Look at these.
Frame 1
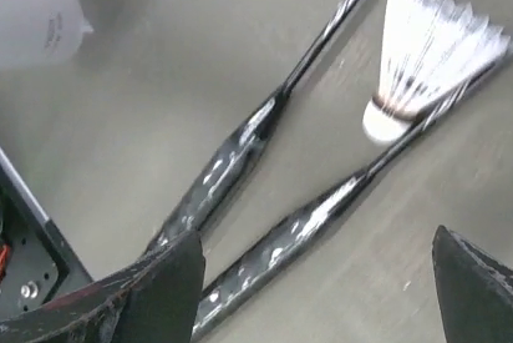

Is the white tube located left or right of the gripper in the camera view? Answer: Left
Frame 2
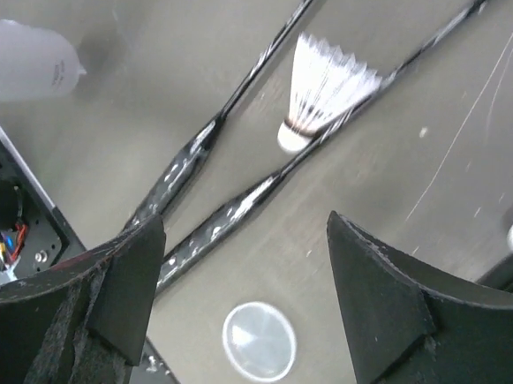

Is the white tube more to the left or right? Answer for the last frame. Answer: Left
